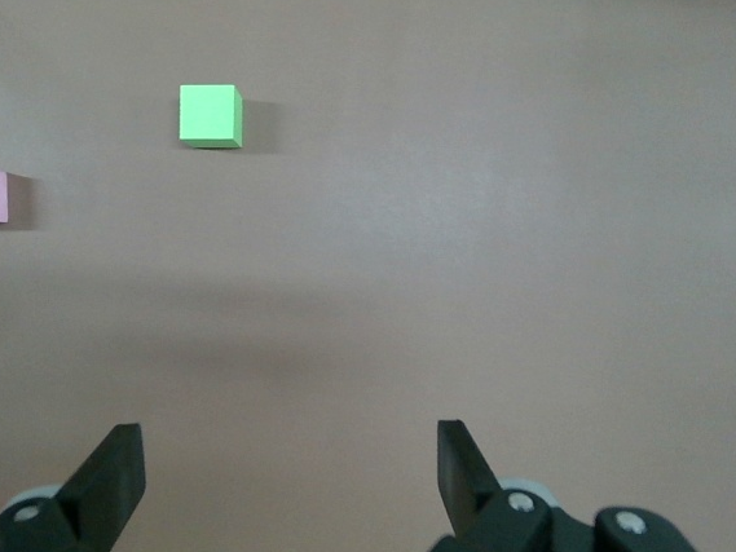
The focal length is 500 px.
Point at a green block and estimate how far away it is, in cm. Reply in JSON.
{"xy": [211, 107], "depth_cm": 55.3}
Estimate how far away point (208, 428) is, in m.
0.624
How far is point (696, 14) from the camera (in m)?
0.592
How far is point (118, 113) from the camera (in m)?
0.622
